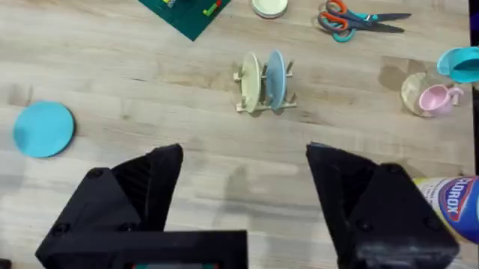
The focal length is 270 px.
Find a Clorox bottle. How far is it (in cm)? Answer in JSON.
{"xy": [450, 193], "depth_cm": 43.1}
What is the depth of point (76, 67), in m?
0.579
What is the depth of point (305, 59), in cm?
60.9
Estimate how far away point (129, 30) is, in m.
0.602
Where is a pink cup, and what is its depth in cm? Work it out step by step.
Pixel: (436, 99)
Endpoints: (428, 89), (452, 107)
Apparent size = √((452 - 428)² + (107 - 89)²) = 30 px
True size ≈ 6.2 cm
Distance from the camera = focal length · true size / apparent size = 270 · 6.2 / 30 = 55.8 cm
